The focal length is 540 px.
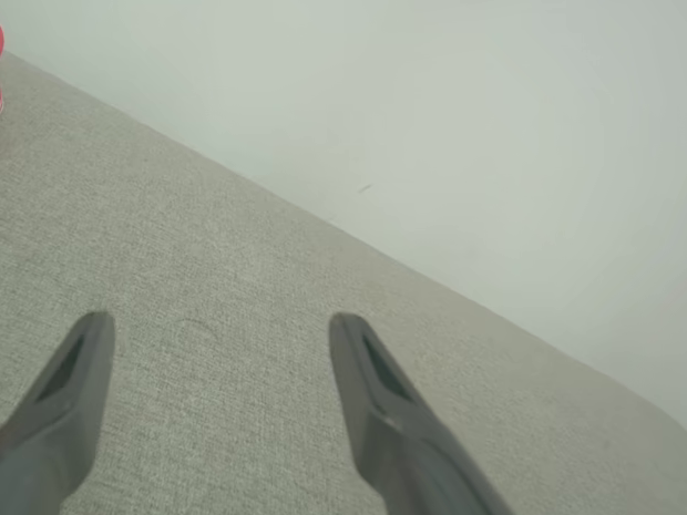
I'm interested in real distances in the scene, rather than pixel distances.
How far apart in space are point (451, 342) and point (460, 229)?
1.120 ft

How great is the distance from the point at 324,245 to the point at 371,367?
353mm

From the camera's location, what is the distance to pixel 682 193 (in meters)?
0.79

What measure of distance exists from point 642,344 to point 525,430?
1.997ft

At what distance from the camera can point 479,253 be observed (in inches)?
30.86

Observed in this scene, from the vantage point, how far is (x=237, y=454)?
219mm

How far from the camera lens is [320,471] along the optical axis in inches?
9.50

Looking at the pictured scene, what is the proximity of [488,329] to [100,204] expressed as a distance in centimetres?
37.5

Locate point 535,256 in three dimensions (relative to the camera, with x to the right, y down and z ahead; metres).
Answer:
(0.248, 0.001, 0.801)

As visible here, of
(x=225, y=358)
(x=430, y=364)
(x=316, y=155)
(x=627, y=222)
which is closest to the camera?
(x=225, y=358)

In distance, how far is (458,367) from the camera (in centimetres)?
40.7

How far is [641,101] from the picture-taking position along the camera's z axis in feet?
2.35

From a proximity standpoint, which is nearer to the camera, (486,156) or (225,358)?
(225,358)

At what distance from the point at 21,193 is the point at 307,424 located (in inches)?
7.44

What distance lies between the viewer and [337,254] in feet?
1.47

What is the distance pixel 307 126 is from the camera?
0.65m

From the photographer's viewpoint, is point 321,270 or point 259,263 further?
point 321,270

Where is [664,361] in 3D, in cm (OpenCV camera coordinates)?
(48.1, 16.4, 94.1)

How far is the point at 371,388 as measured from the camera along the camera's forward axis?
8.8 cm

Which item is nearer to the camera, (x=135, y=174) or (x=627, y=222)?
(x=135, y=174)

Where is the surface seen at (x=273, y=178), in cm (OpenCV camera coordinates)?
(-8.7, -9.8, 67.6)

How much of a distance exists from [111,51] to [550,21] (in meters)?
0.47

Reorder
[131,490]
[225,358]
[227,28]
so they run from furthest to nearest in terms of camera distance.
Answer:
1. [227,28]
2. [225,358]
3. [131,490]
